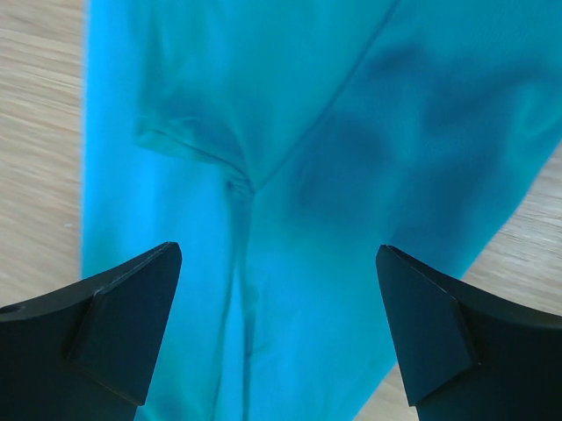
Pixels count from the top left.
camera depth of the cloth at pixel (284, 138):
16 cm.
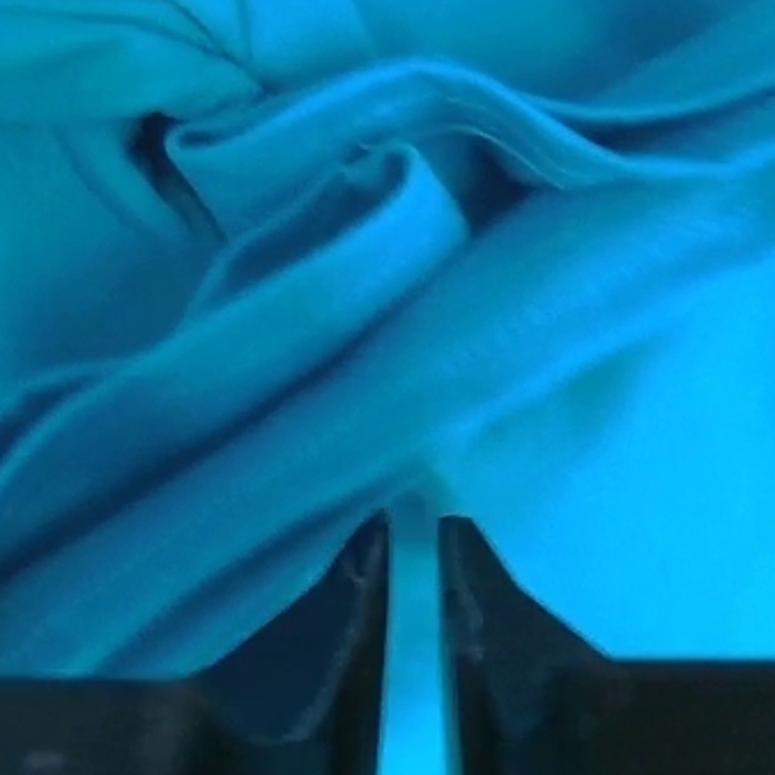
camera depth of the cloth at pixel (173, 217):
14 cm.
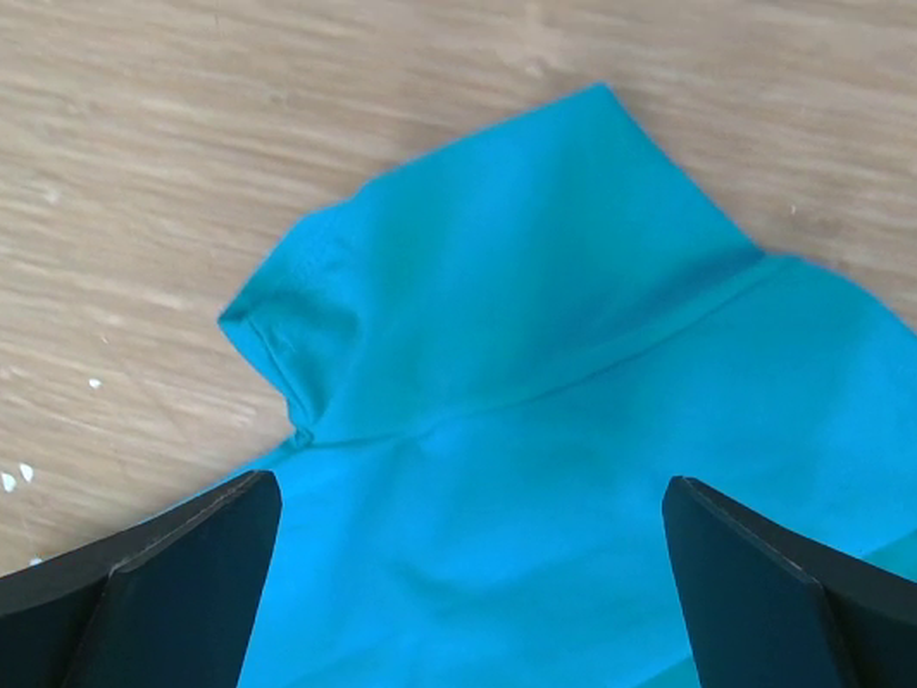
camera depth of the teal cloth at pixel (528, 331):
22 cm.
